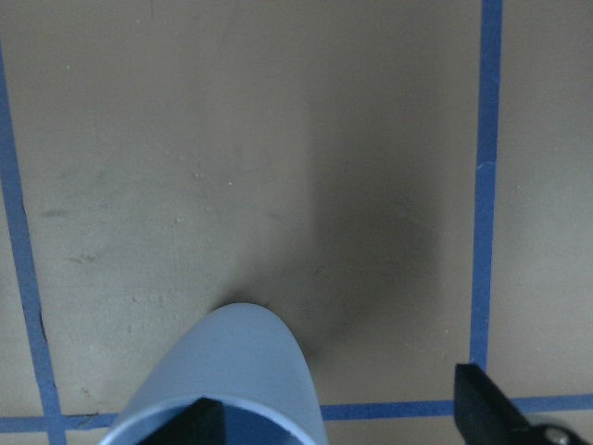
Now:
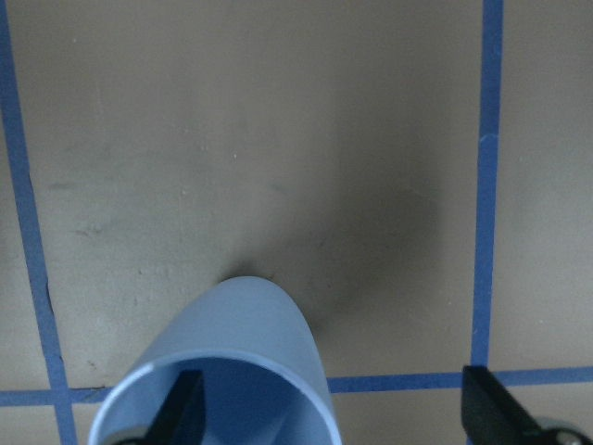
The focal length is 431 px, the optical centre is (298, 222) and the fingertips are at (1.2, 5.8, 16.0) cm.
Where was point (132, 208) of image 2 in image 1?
[126, 235]
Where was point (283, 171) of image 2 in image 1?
[277, 200]
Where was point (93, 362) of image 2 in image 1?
[86, 389]
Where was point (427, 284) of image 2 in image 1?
[424, 312]
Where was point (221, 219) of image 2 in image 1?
[216, 247]
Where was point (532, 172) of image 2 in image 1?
[530, 201]
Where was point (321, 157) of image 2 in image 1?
[316, 185]
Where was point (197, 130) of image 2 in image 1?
[192, 157]
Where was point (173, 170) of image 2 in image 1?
[168, 197]
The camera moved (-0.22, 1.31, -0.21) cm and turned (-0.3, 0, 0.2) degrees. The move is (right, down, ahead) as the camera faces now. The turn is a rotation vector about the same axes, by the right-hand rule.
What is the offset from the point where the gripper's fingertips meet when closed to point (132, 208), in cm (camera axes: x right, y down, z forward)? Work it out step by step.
Same point in image 1: (126, 235)
Lens distortion: small
With the camera's turn undone = (126, 235) rotated by (0.3, 0, -0.2) degrees = (126, 233)
Shift in y = 233 − 208 = 25 px
Pixels from centre = 233 − 222 = 11 px
Depth = (focal length × move down − pixels from centre × move ahead) / shift = (431 × 1.31 − 11 × (-0.21)) / 25 = (564.61 − (-2.31)) / 25 = 566.92 / 25 = 22.7 cm
Right of the camera = (x − centre x) × depth / focal length = (132 − 298) × 22.7 / 431 = -8.7 cm
Down from the camera = (y − centre y) × depth / focal length = (208 − 222) × 22.7 / 431 = -0.7 cm
From the fingertips = (right, down, depth) − fingertips = (-8.7, -0.7, 22.7) − (1.2, 5.8, 16.0) = (-9.9, -6.5, 6.7) cm
Would closing now pinch that exact spot? no
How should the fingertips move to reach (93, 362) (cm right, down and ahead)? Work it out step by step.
Same point in image 1: (86, 389)
Lens distortion: small
With the camera's turn undone = (86, 389) rotated by (0.3, 0, -0.2) degrees = (87, 387)
Shift in y = 387 − 362 = 25 px
Pixels from centre = 387 − 222 = 165 px
Depth = (focal length × move down − pixels from centre × move ahead) / shift = (431 × 1.31 − 165 × (-0.21)) / 25 = (564.61 − (-34.65)) / 25 = 599.26 / 25 = 24.0 cm
Right of the camera = (x − centre x) × depth / focal length = (93 − 298) × 24.0 / 431 = -11.4 cm
Down from the camera = (y − centre y) × depth / focal length = (362 − 222) × 24.0 / 431 = 7.8 cm
From the fingertips = (right, down, depth) − fingertips = (-11.4, 7.8, 24.0) − (1.2, 5.8, 16.0) = (-12.6, 2.0, 8.0) cm
Would closing now pinch that exact spot? no
